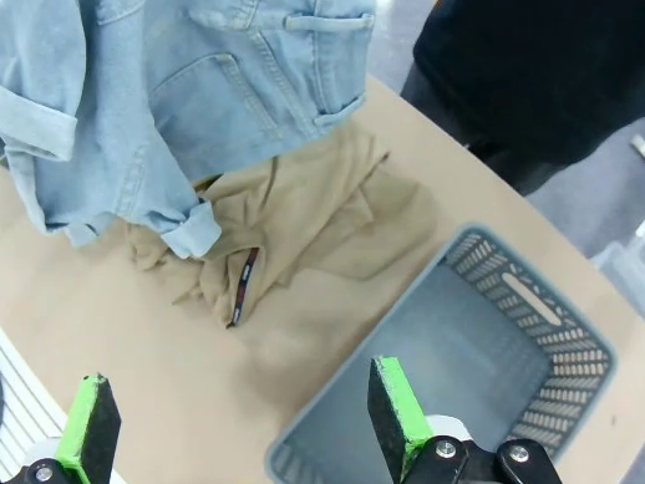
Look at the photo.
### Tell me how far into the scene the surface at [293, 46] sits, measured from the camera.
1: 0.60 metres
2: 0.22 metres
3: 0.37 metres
2: 0.22 metres

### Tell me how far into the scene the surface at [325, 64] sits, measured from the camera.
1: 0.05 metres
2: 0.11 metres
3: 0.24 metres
3: 0.24 metres

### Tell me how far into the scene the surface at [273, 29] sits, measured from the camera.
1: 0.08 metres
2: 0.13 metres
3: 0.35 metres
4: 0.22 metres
4: 0.22 metres

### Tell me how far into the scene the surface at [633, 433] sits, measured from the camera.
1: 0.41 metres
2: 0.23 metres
1: 0.41 metres

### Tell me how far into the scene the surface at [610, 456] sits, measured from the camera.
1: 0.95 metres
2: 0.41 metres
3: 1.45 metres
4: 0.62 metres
2: 0.41 metres

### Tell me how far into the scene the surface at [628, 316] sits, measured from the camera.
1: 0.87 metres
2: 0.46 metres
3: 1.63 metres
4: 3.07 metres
2: 0.46 metres

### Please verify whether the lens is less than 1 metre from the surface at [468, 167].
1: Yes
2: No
1: Yes

